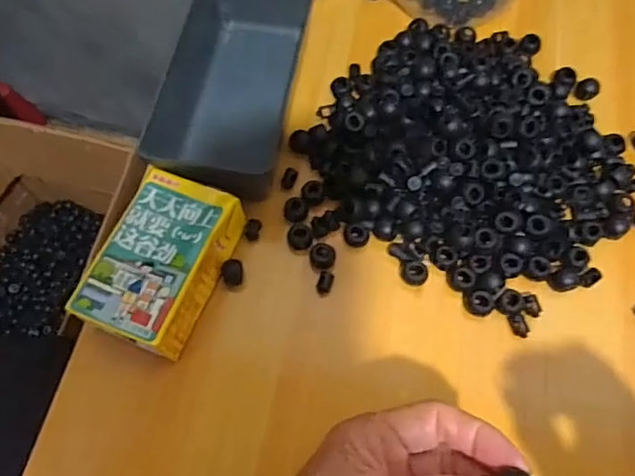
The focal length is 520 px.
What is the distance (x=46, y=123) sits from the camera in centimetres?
105.2

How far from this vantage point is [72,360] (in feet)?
1.093

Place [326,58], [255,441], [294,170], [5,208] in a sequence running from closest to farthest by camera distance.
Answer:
[255,441]
[294,170]
[326,58]
[5,208]

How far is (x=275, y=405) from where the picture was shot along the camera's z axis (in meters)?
0.324

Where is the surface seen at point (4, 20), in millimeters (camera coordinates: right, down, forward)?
(-497, -345, 823)

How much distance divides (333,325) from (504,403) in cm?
11.5

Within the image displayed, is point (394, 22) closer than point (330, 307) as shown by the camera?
No

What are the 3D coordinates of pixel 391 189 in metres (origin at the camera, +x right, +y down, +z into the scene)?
(0.051, -0.034, 0.360)

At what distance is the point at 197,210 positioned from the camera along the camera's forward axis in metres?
0.337

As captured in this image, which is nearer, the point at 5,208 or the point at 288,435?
the point at 288,435

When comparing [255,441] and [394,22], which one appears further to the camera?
[394,22]

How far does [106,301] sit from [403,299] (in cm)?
18.8

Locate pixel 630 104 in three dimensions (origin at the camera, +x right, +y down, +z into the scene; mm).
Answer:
(246, -105, 411)

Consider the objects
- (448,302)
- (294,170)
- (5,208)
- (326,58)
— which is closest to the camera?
(448,302)

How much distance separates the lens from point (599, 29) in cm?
44.6

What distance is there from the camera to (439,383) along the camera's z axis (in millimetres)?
324

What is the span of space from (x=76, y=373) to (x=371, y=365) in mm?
188

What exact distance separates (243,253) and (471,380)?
0.561 ft

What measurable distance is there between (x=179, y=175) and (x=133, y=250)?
0.188 feet

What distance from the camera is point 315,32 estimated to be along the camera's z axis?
1.462 ft

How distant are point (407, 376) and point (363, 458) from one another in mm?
102

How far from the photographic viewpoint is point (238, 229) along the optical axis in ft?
1.177

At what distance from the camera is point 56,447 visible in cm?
31.3
